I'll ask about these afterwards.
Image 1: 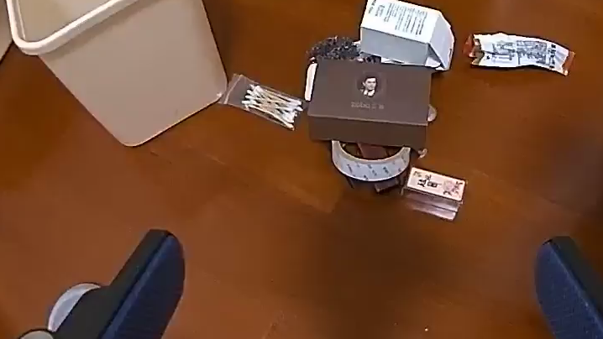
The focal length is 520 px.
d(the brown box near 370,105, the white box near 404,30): 9.6cm
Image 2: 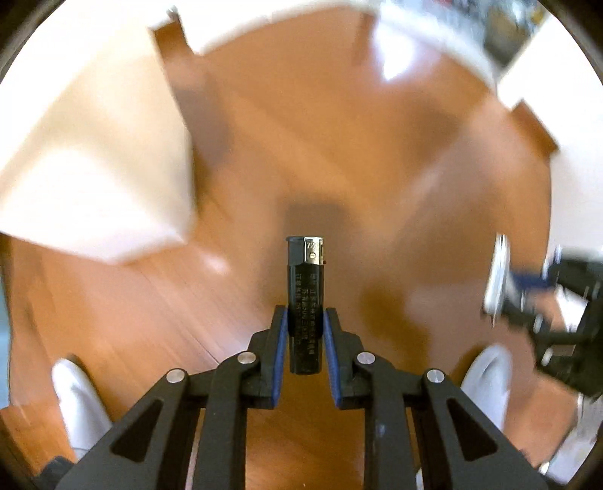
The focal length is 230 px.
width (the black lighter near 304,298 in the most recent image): 1.9cm
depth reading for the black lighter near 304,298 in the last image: 12.0cm
